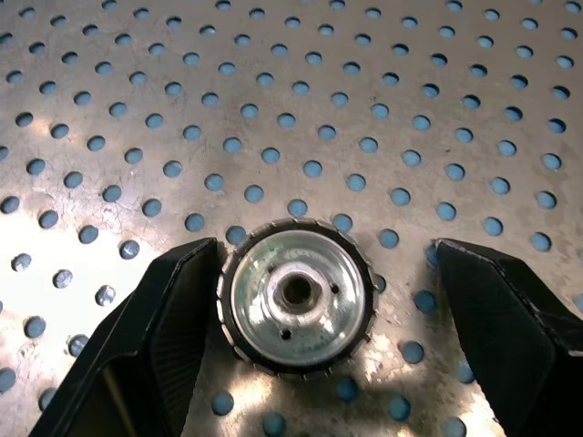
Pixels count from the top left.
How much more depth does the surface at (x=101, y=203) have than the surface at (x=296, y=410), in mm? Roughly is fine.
It's 21 millimeters farther away.
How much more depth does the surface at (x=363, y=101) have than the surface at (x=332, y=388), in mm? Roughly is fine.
It's 33 millimeters farther away.
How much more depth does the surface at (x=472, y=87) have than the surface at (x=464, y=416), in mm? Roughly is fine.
It's 39 millimeters farther away.
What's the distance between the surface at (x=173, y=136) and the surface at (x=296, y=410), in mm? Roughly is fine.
96 millimeters
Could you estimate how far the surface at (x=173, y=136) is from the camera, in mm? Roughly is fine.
I'd estimate 125 millimeters.
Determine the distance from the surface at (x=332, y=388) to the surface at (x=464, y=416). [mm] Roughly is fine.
Roughly 36 millimeters.
